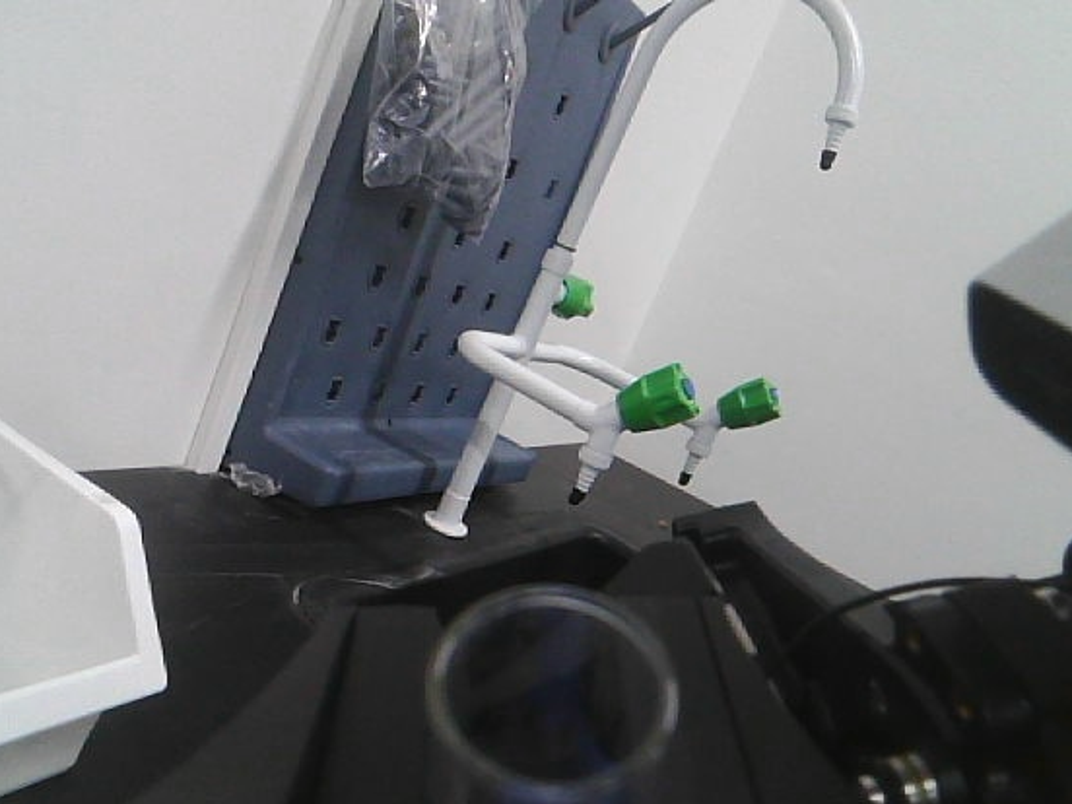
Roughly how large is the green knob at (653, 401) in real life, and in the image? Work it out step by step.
True span ≈ 5.4 cm
Endpoints: (622, 415), (692, 386)
Span in the image = √((692 - 622)² + (415 - 386)²) = 76 px
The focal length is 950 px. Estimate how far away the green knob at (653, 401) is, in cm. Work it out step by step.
Distance = focal length × true span / span in the image = 950 × 5.4 / 76 = 67.5 cm
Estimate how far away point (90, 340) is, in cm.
65.9
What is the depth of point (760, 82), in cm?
140.8
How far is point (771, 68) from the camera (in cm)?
139.9
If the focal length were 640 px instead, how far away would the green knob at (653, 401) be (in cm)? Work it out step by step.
Distance = focal length × true span / span in the image = 640 × 5.4 / 76 = 45.5 cm
